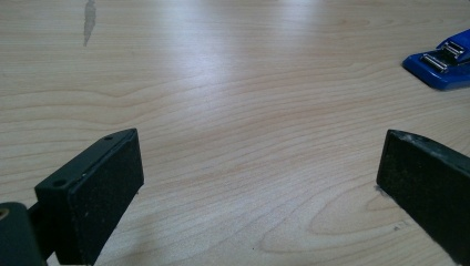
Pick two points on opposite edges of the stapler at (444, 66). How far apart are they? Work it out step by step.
Physical size ≈ 4.3 cm
Opposite edges: (436, 49), (454, 87)
Size in the image = sqrt((454 - 436)^2 + (87 - 49)^2) = 42 px
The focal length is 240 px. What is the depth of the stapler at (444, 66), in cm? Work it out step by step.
Depth = focal length * physical size / size in the image = 240 * 4.3 / 42 = 24.6 cm
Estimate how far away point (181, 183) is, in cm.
12.8
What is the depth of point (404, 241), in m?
0.13
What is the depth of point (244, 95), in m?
0.18
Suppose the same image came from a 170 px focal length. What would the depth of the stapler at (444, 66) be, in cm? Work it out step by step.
Depth = focal length * physical size / size in the image = 170 * 4.3 / 42 = 17.4 cm
